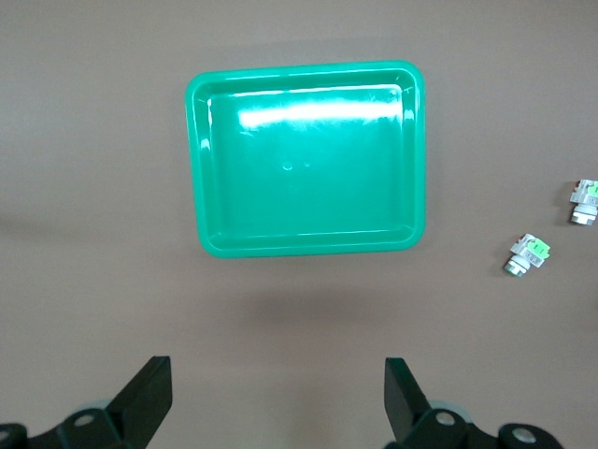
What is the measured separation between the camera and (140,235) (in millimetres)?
568

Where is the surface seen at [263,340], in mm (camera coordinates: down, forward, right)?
(183, 591, -62)

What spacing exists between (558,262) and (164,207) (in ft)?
2.019

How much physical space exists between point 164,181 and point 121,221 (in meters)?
0.095

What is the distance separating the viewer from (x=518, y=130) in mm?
525

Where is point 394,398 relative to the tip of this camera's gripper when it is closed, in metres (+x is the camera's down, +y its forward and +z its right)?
(0.001, -0.030, 0.045)

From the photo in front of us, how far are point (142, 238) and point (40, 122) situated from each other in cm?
23.0

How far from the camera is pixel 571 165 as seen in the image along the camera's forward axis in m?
0.531

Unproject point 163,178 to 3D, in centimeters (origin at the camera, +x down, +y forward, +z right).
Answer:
(-7.7, 55.2, -21.2)

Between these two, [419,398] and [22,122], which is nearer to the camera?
[419,398]

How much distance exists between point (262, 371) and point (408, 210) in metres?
0.354

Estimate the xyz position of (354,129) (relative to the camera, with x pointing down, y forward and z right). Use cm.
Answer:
(-14.5, 53.1, 7.7)

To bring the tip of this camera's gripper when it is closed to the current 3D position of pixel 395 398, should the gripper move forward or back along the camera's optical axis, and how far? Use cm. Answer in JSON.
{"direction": "back", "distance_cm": 3.2}

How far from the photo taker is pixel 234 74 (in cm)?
50.3

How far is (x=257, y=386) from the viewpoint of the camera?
23.86 inches

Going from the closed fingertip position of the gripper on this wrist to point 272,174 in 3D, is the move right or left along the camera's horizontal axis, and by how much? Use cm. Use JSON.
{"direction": "left", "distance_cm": 3.4}

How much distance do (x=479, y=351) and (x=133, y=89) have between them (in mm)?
675

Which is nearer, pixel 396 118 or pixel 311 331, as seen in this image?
pixel 396 118

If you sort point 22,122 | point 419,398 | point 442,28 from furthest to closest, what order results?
point 22,122
point 442,28
point 419,398

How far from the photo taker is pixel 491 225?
1.802 feet

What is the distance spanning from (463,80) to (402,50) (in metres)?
0.099

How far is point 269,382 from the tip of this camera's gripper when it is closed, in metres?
0.482

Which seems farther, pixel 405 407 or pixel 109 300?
pixel 109 300

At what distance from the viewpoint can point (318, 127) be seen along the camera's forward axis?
1.744ft

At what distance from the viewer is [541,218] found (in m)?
0.545

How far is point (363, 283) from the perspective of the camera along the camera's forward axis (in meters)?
0.570

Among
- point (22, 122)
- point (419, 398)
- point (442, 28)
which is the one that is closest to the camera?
point (419, 398)
